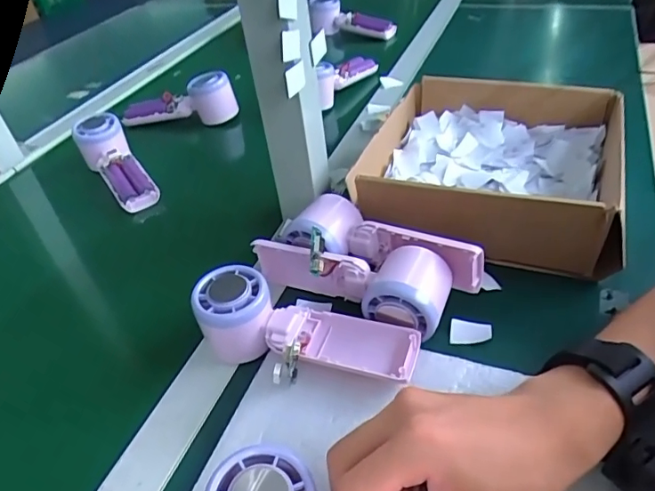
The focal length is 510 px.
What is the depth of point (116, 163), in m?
0.591
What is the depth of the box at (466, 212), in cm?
50.3
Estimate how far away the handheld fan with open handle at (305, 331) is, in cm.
37.5
